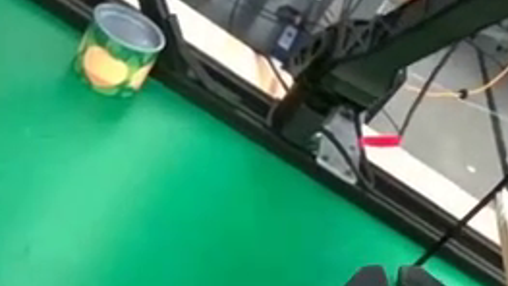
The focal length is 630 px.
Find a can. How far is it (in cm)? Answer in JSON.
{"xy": [122, 49], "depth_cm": 54.0}
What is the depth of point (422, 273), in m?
0.101
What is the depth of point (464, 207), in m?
0.841
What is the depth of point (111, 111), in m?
0.561
